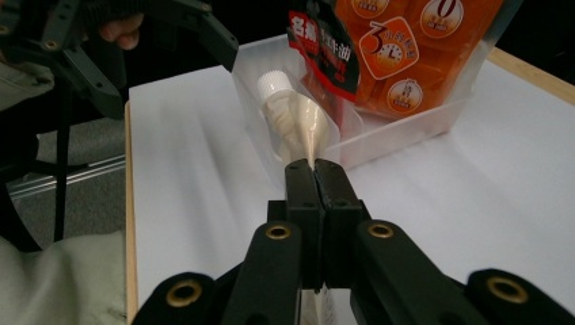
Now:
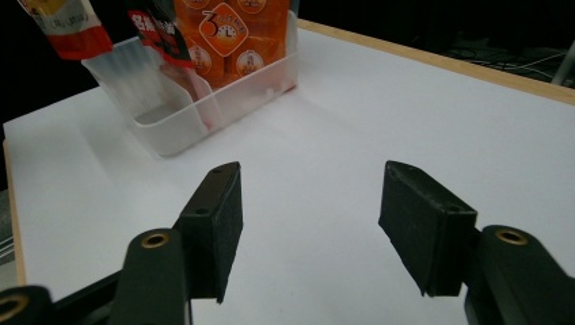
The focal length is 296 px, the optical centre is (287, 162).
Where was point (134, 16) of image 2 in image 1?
[296, 19]
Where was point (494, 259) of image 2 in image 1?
on the gripper
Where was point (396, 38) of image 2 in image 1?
[535, 49]
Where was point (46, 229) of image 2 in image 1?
[159, 240]
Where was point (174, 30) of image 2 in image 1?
[347, 56]
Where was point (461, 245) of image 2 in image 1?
on the gripper
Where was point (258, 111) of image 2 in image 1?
[398, 154]
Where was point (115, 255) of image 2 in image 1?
hidden
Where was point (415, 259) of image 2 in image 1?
on the gripper
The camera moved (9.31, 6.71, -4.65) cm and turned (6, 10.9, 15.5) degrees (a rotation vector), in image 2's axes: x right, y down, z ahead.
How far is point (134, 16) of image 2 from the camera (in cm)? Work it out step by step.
In image 1: (296, 19)
Lens distortion: small
Corrected for the turn = (296, 19) rotated by (-6, -10.9, -15.5) degrees = (207, 63)
Shift in x = 207 - 134 = 73 px
Pixels from centre = 207 - 287 = -80 px
Depth = (focal length * move right - pixels from centre * move ahead) / shift = (296 * 9.31 - (-80) * (-4.65)) / 73 = (2755.76 - 372) / 73 = 2383.76 / 73 = 32.7 cm
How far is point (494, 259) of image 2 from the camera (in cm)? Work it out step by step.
In image 1: it moves with the camera, so can't triangulate
Depth ≈ 6.0 cm
